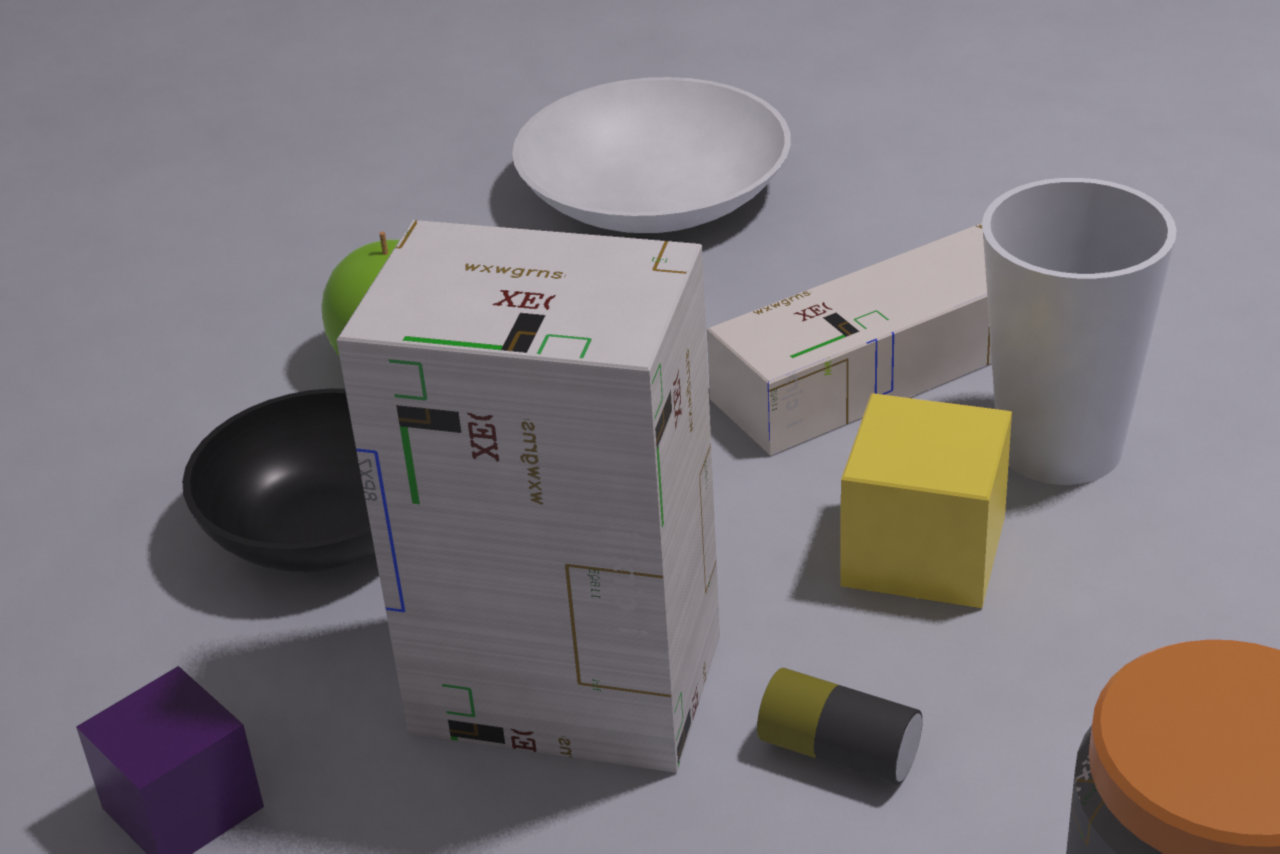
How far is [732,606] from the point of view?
75.1 cm

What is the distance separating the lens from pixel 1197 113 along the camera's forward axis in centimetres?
102.3

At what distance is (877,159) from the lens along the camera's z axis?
1005mm

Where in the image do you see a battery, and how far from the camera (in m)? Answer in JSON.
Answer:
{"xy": [840, 725], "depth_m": 0.668}

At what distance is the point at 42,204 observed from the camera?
1018 mm

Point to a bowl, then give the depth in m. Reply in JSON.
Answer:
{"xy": [652, 153], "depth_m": 1.015}

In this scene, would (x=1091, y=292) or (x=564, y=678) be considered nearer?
(x=564, y=678)

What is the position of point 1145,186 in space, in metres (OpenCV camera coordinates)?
(0.243, -0.116, 0.970)

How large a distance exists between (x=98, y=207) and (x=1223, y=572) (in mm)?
578

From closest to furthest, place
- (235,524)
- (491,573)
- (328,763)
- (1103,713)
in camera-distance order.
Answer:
(1103,713) < (491,573) < (328,763) < (235,524)

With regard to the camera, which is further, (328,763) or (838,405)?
(838,405)

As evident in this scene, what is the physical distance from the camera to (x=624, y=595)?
64.1cm

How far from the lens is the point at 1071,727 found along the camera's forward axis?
2.271 ft

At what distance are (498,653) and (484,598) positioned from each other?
0.024 meters

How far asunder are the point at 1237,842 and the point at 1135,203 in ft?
1.100

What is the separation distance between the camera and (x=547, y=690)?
0.676 metres

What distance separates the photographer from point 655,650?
2.139 feet

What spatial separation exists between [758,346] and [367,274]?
0.549 ft

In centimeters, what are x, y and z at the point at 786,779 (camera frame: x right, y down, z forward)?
(4.9, 11.9, 68.1)
